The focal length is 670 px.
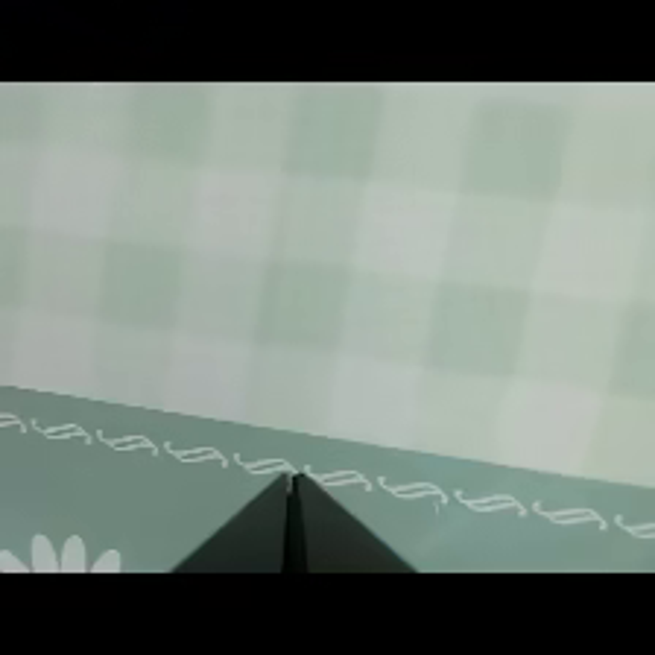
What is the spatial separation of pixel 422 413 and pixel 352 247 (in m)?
0.087

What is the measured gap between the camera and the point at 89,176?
33.9 centimetres

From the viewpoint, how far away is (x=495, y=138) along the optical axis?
30.1 centimetres

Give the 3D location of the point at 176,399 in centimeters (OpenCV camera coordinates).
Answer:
(-5.5, 1.8, 34.5)

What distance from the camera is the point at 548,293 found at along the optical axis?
305mm

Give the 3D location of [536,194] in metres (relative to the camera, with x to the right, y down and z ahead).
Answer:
(0.113, -0.076, 0.301)

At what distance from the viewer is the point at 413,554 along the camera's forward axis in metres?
0.330

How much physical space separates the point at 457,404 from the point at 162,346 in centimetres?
15.0

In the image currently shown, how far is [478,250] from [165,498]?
0.655 feet

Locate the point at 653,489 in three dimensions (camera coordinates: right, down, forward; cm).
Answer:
(16.7, 5.7, 30.5)

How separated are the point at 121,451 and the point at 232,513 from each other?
67 mm

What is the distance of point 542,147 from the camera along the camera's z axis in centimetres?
29.8

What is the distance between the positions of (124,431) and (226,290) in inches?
3.62

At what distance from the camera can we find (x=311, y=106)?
1.042 ft

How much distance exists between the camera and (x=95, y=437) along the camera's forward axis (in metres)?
0.354

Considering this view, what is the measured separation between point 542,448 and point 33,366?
259mm

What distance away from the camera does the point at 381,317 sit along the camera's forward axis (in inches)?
12.62

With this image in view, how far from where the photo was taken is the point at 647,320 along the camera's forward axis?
0.299m
